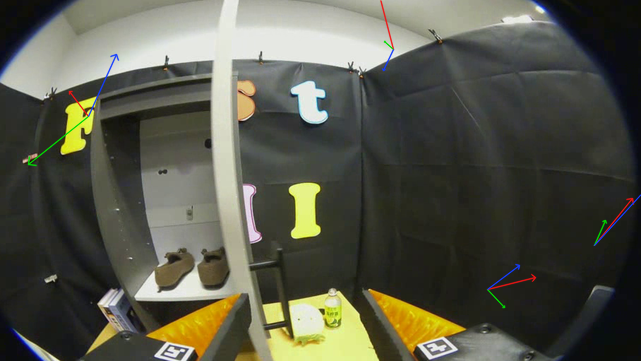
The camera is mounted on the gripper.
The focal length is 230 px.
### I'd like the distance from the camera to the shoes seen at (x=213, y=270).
51.7 cm

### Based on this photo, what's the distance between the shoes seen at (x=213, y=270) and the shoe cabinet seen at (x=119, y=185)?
39.2 cm

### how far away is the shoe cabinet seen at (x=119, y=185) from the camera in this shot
46.8 cm

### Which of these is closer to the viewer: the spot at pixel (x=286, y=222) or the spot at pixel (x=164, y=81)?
the spot at pixel (x=164, y=81)

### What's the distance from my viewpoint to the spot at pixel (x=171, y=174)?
67.6 cm

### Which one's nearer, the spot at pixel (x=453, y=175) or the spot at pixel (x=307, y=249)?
the spot at pixel (x=453, y=175)

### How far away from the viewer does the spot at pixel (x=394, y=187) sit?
104.1 cm

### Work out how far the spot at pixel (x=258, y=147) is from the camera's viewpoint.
102.6 cm

